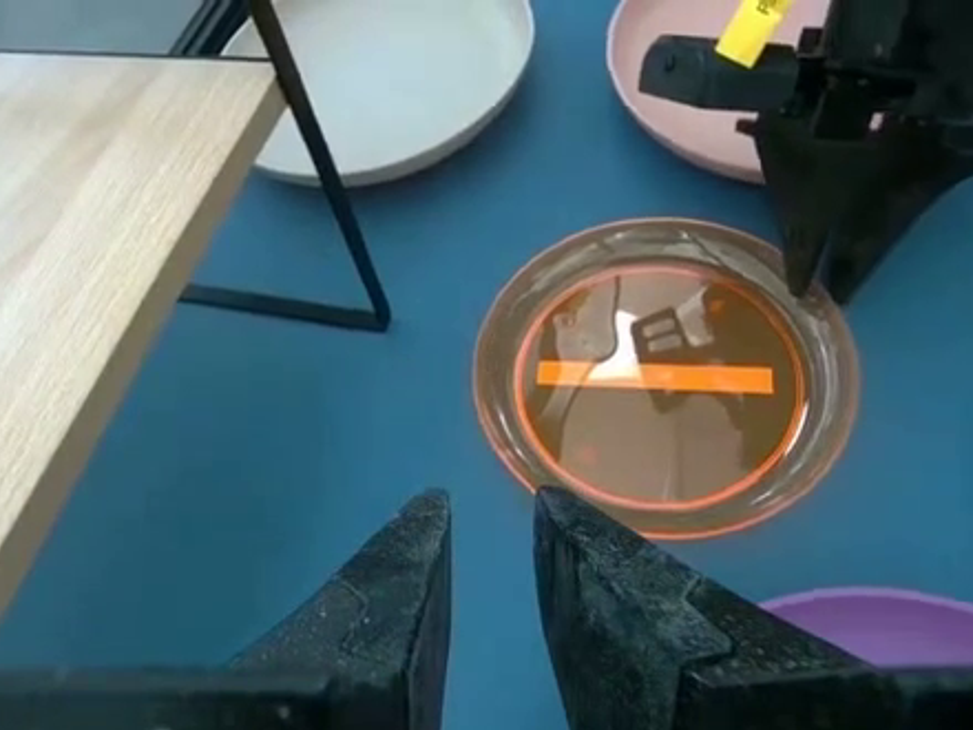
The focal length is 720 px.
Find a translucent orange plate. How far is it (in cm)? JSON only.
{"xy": [668, 374], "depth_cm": 31.4}
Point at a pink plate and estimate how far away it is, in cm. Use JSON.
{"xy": [697, 131], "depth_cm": 36.9}
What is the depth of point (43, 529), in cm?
18.1
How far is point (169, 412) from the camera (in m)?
0.36
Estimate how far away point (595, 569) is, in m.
0.08
